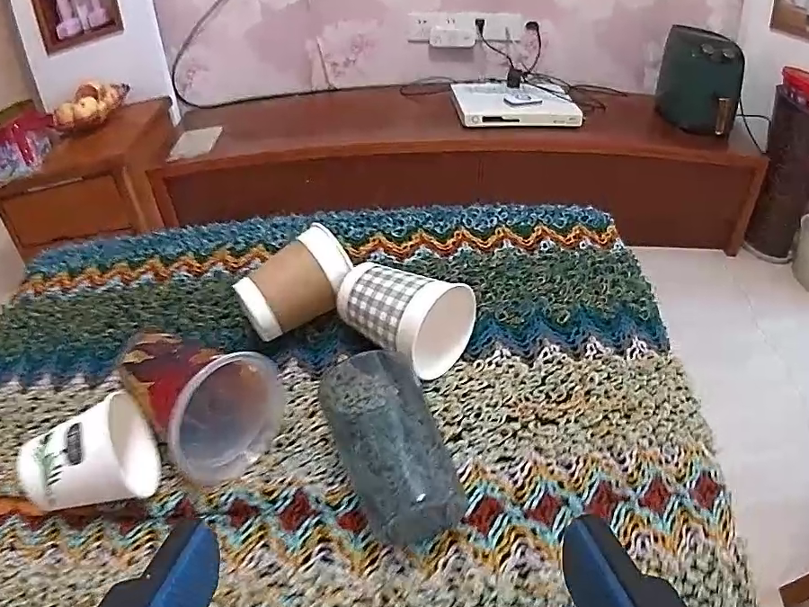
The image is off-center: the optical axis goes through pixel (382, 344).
Relative to the camera, what is the 3D location of the grey translucent tumbler? Give three values in m along the axes x right, y down, z forward.
(-0.001, 0.040, 0.309)
